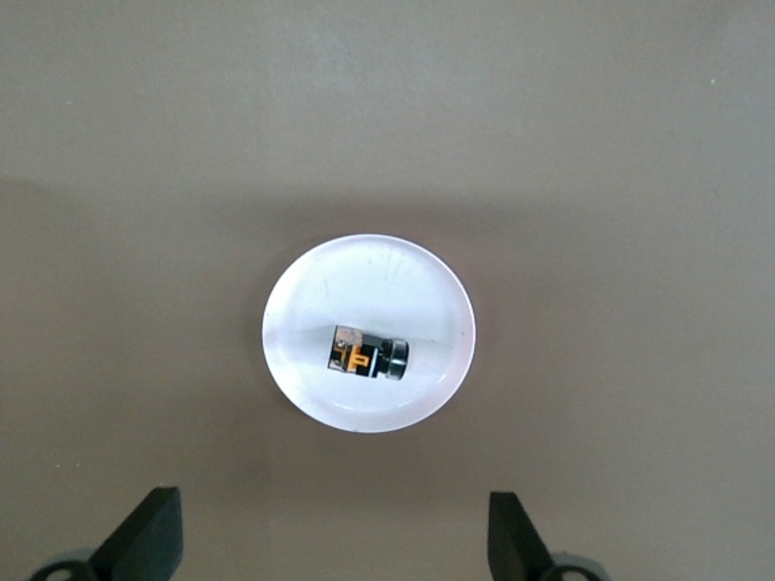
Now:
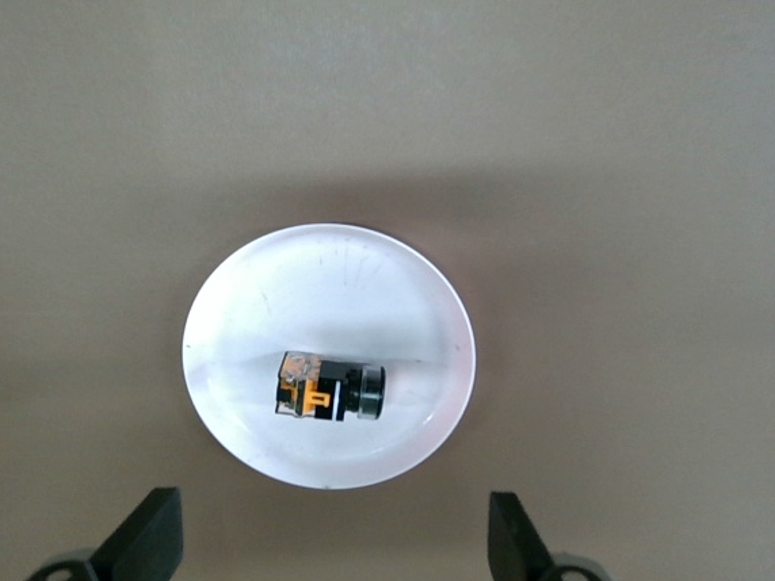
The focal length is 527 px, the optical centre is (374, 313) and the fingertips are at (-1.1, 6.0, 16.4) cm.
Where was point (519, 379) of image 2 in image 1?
[505, 362]
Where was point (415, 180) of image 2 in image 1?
[443, 209]
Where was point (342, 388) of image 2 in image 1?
[379, 353]
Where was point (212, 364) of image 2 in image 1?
[280, 330]
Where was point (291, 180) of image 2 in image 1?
[355, 202]
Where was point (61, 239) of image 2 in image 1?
[181, 228]
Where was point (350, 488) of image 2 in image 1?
[373, 432]
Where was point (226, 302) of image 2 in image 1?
[297, 285]
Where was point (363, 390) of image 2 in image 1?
[392, 357]
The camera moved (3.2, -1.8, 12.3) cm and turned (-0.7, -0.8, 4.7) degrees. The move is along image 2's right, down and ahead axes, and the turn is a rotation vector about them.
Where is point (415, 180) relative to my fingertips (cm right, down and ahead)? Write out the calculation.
In image 1: (443, 209)
Lens distortion: small
Corrected for the turn = (443, 209) rotated by (0.7, 0.8, -4.7) degrees = (442, 196)
Disparity in x = 442 - 415 = 27 px
Pixels from centre = 442 - 374 = 68 px
Depth = (focal length * move right - pixels from centre * move ahead) / disparity = (527 * 3.2 - 68 * 12.3) / 27 = (1686.4 - 836.4) / 27 = 850 / 27 = 31.5 cm
Right of the camera = (x - centre x) * depth / focal length = (415 - 374) * 31.5 / 527 = 2.5 cm
Down from the camera = (y - centre y) * depth / focal length = (180 - 313) * 31.5 / 527 = -7.9 cm
Offset = (right, down, depth) - fingertips = (2.5, -7.9, 31.5) - (-1.1, 6.0, 16.4) = (3.6, -13.9, 15.1) cm
Between the fingers? no
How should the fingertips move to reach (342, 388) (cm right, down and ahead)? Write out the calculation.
In image 1: (379, 353)
Lens distortion: small
Corrected for the turn = (379, 353) rotated by (0.7, 0.8, -4.7) degrees = (389, 346)
Disparity in x = 389 - 342 = 47 px
Pixels from centre = 389 - 374 = 15 px
Depth = (focal length * move right - pixels from centre * move ahead) / disparity = (527 * 3.2 - 15 * 12.3) / 47 = (1686.4 - 184.5) / 47 = 1501.9 / 47 = 32.0 cm
Right of the camera = (x - centre x) * depth / focal length = (342 - 374) * 32.0 / 527 = -1.9 cm
Down from the camera = (y - centre y) * depth / focal length = (388 - 313) * 32.0 / 527 = 4.6 cm
Offset = (right, down, depth) - fingertips = (-1.9, 4.6, 32.0) - (-1.1, 6.0, 16.4) = (-0.8, -1.4, 15.6) cm
Between the fingers? no
